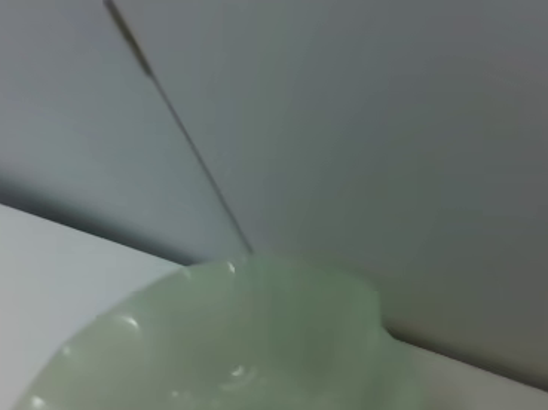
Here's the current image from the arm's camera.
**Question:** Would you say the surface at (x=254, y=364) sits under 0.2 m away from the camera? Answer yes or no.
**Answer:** No

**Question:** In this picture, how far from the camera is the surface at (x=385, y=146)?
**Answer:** 35.8 cm

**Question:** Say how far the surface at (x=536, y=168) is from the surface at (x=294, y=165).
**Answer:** 13.4 cm

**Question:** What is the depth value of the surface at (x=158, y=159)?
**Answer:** 51.2 cm

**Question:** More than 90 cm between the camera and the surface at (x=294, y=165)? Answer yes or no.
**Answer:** No

